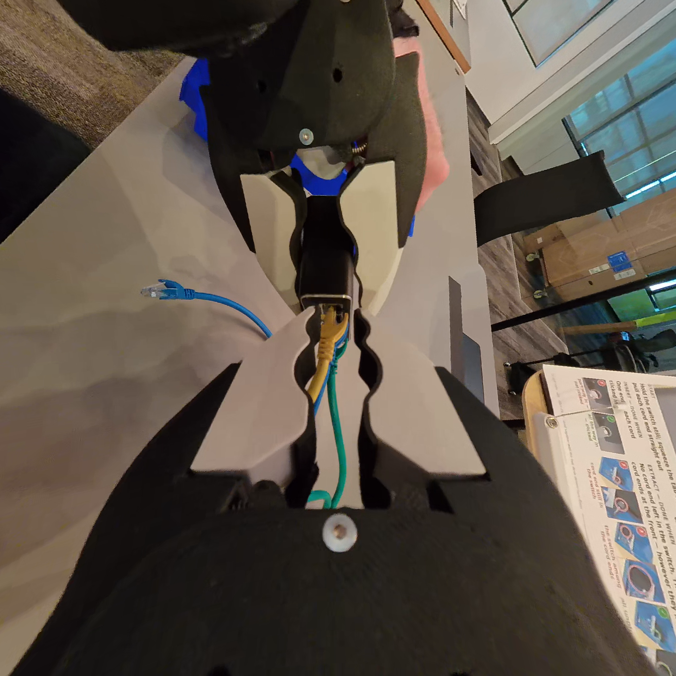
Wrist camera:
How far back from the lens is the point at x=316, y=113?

Approximately 11.3 cm.

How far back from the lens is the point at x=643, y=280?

Approximately 136.7 cm.

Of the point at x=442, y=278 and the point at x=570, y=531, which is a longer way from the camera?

The point at x=442, y=278.

